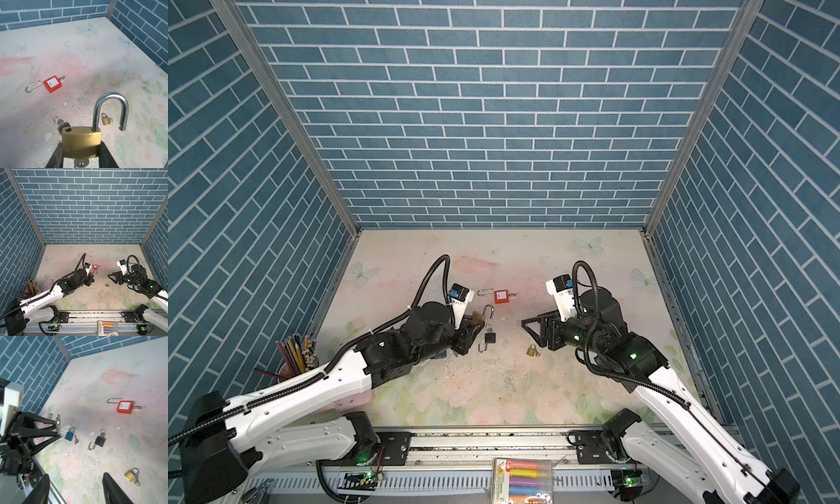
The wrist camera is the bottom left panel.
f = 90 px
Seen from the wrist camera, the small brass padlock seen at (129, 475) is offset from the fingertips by 152mm to the right.
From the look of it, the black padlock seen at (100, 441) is 341mm from the camera.
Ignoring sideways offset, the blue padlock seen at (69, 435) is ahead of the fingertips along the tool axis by 304mm.
